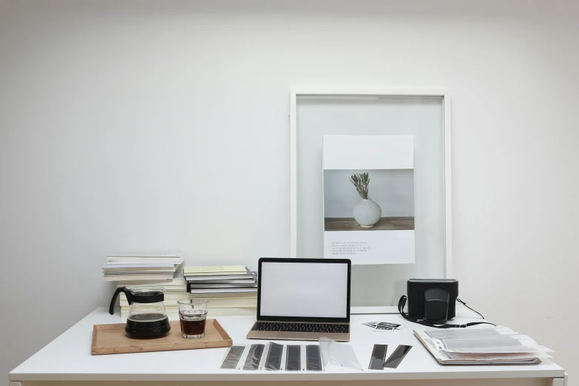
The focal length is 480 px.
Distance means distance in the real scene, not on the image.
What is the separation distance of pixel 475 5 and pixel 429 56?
0.31 meters

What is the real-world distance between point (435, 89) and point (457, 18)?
13.3 inches

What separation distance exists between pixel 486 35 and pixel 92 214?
1.87 m

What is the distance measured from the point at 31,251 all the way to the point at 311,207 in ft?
3.88

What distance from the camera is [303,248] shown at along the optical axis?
6.57 ft

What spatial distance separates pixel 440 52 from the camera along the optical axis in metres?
2.09

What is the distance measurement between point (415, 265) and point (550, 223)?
2.13 feet

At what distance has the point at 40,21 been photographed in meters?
1.98

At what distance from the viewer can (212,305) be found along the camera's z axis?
1.82 meters

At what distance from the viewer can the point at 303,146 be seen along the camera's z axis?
2021 millimetres

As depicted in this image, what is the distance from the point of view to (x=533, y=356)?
136 cm

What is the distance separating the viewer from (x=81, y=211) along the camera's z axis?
1.99 meters

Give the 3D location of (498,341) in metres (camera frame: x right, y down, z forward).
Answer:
(0.63, 0.45, 1.44)

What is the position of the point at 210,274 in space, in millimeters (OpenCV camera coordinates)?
(-302, 312, 1821)

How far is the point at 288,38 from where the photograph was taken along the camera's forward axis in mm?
2043

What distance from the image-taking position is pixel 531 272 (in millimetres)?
2100

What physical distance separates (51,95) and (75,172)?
13.2 inches

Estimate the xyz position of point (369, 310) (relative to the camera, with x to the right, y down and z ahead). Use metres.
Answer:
(0.32, 0.48, 1.93)
